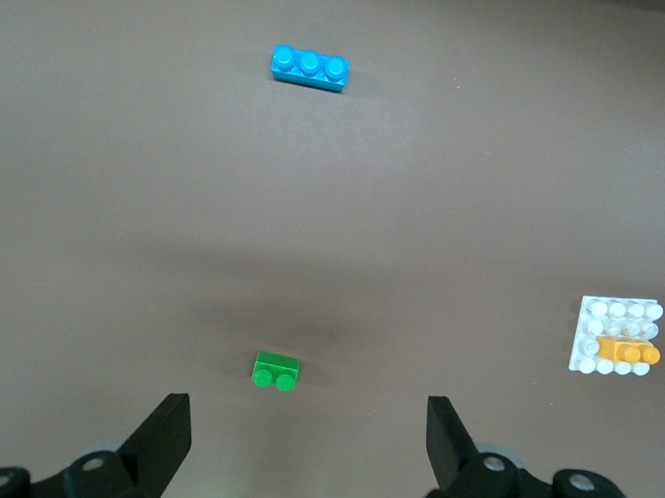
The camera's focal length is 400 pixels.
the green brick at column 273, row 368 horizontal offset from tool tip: left 7.9 centimetres
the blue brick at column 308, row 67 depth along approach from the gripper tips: 35.2 centimetres
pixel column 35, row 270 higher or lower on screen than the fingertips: higher
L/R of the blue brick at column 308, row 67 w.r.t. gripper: left
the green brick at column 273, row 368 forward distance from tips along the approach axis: 39.8 centimetres
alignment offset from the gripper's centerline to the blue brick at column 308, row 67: left 2.4 centimetres, up 26.0 centimetres
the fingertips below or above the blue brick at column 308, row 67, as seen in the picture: below
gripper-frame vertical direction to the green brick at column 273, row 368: down
